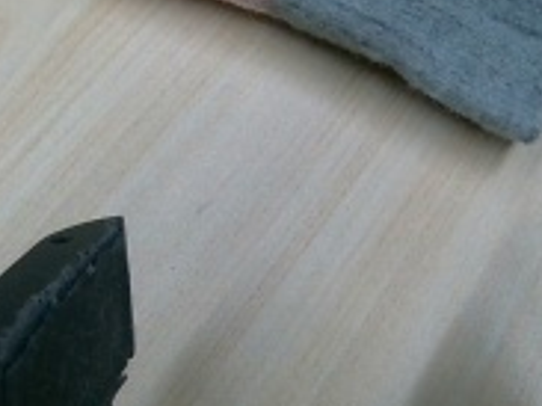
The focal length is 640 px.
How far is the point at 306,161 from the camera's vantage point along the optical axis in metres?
0.14

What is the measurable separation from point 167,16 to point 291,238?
64 millimetres

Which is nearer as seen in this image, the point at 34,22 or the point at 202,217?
the point at 202,217

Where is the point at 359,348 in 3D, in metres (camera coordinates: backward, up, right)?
(-0.119, -0.027, 0.017)

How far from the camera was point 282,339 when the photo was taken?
0.12m

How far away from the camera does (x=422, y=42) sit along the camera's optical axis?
13.7 cm

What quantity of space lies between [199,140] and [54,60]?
3.9 cm

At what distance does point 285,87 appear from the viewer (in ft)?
0.47

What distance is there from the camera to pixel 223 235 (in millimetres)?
129

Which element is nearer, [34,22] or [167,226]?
[167,226]

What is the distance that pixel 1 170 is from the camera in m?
0.14

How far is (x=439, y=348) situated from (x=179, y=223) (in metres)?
0.06

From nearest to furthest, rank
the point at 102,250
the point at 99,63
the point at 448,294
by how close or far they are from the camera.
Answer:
the point at 102,250
the point at 448,294
the point at 99,63

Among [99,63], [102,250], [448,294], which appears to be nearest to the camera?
[102,250]

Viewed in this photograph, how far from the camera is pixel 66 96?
144mm

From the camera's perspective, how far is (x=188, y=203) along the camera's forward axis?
13.2cm

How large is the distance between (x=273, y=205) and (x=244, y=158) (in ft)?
0.04

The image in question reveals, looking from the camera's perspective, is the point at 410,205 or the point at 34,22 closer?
the point at 410,205

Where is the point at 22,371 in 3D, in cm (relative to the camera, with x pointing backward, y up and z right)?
(-6.6, -1.7, -2.5)

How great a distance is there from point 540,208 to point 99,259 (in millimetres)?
92

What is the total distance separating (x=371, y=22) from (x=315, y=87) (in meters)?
0.02

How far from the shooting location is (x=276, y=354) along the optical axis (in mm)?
119

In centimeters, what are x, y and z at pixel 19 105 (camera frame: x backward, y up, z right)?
(-14.3, 2.1, -5.4)
